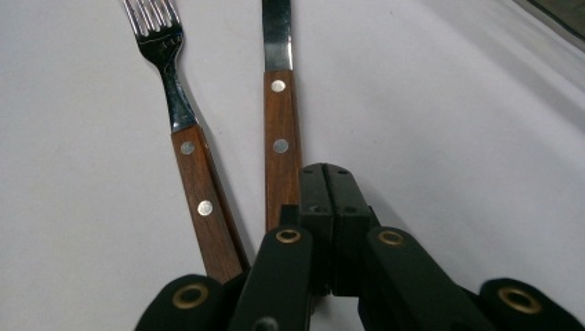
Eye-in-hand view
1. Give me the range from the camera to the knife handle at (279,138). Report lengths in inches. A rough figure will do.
5 inches.
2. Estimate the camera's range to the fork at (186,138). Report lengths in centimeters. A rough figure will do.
13 centimeters.
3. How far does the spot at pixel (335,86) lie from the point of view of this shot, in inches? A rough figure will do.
5 inches.
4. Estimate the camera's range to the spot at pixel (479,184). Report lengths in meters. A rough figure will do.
0.11 meters.
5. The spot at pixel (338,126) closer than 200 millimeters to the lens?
Yes.
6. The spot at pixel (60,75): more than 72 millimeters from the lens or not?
Yes.
